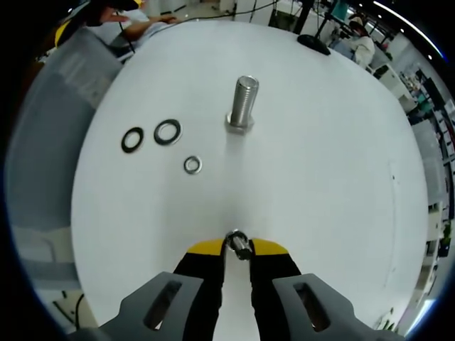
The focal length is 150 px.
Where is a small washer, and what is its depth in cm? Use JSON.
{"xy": [191, 164], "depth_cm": 15.1}
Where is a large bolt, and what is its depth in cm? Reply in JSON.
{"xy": [243, 103], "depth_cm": 12.4}
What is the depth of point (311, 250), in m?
0.137
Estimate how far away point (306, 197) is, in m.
0.153
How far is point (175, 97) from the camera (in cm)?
17.3
